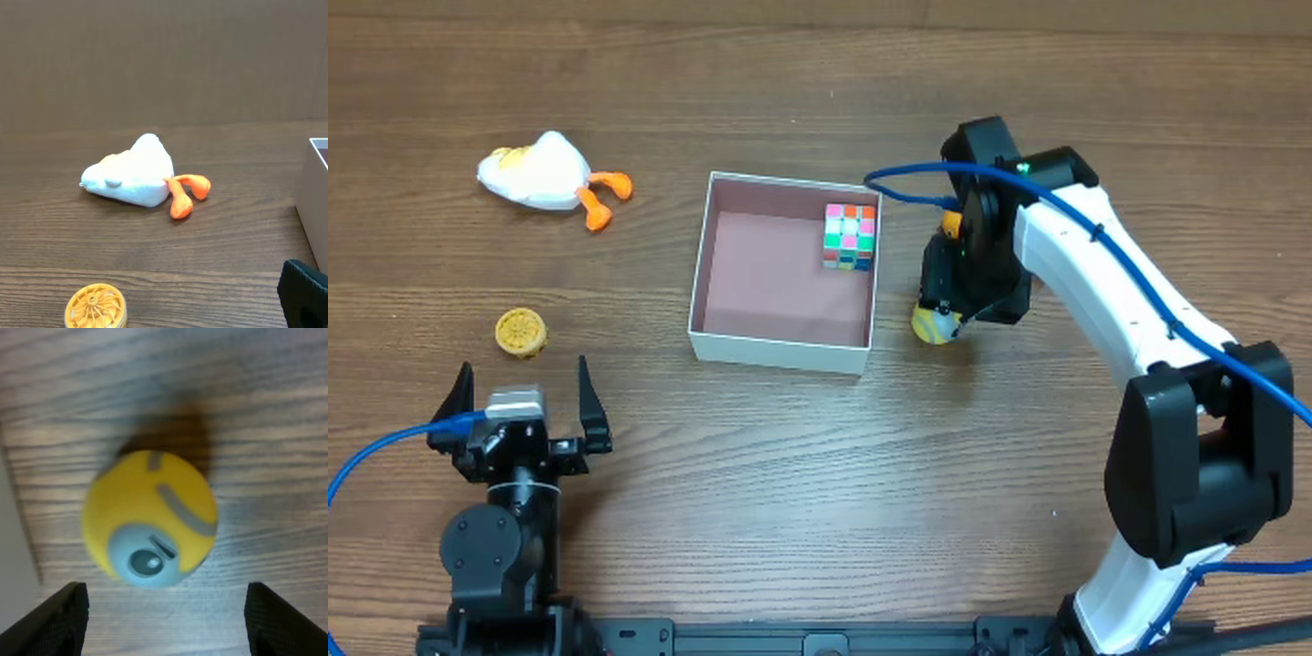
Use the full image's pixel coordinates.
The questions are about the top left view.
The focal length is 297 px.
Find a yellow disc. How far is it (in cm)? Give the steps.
Position in the image: (95, 308)
Endpoints: (67, 305), (126, 305)
Size in the image = 126 - 67 = 59 px
Actual size ≈ 5.0 cm
Distance from the camera = focal length * actual size / size in the image = 297 * 5.0 / 59 = 25.2 cm
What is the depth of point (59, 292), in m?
0.29
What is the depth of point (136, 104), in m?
0.60
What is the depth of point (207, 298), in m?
0.27
